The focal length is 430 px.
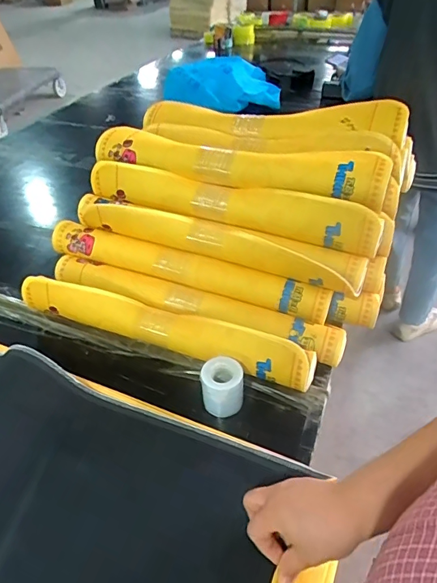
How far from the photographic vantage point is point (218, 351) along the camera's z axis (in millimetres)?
641

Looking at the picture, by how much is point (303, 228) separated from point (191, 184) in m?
0.211

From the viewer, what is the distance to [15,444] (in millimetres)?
534

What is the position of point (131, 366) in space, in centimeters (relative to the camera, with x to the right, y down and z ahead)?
(-14.2, 12.2, 69.5)

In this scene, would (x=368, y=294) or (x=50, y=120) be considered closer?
(x=368, y=294)

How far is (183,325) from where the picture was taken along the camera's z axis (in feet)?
2.173

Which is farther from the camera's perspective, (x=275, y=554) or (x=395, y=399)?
(x=395, y=399)

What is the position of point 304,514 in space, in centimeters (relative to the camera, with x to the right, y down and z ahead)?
(8.4, 22.0, 42.3)

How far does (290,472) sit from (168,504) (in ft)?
0.511

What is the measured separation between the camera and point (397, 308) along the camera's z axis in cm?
206.1

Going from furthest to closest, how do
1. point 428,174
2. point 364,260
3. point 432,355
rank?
1. point 432,355
2. point 428,174
3. point 364,260

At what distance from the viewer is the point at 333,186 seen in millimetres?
645

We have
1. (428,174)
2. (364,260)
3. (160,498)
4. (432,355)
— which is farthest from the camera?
(432,355)

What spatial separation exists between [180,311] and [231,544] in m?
0.343

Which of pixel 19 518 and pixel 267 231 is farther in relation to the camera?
pixel 267 231

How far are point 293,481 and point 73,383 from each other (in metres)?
0.352

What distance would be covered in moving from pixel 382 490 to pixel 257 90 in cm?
155.8

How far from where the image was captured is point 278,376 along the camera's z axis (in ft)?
2.025

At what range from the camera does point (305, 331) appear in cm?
65.2

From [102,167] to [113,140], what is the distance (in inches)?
2.30

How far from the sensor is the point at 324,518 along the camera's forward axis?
0.416 m

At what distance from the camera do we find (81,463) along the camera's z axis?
0.542 m

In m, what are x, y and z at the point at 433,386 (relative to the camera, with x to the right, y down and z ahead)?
(0.905, 0.399, 1.808)
